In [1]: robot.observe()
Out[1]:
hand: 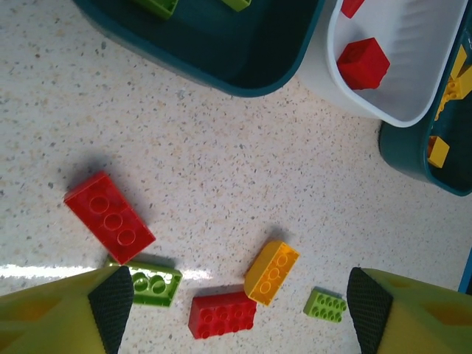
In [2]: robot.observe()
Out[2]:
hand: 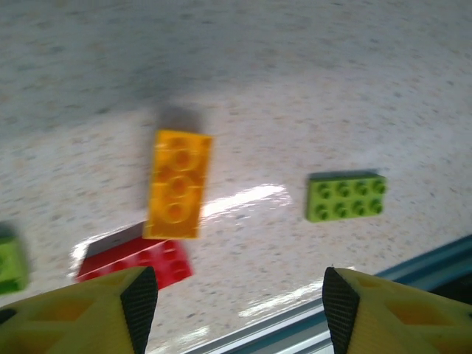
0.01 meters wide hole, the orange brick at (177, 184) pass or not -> no
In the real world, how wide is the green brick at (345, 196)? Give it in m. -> 0.031 meters
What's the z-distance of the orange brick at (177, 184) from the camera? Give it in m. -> 0.164 meters
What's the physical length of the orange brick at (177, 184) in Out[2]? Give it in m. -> 0.064 meters
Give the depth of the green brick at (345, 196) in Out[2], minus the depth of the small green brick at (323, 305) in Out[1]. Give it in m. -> -0.149 meters
